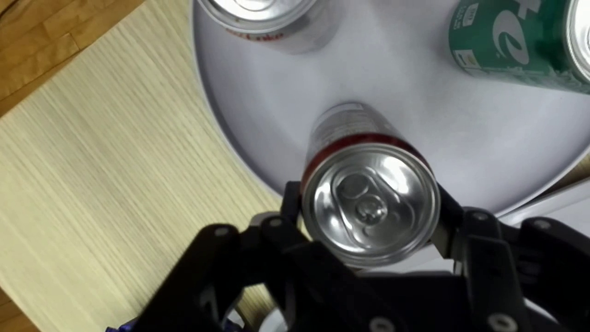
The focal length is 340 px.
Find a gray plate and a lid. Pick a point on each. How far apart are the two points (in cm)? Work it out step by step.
Gray plate: at (498, 133), depth: about 22.0 cm
Lid: at (371, 198), depth: about 14.0 cm
Gap in the image plane: about 10.6 cm
Depth gap = 22.0 - 14.0 = 8.0 cm
Straight-line distance = sqrt(gap in the image plane^2 + depth gap^2) = sqrt(10.6^2 + 8.0^2) = 13.3 cm
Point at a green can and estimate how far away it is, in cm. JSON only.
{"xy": [519, 39], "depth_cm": 13.3}
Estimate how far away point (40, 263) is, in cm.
28.7
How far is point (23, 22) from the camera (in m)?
0.974
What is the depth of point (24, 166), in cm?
26.4
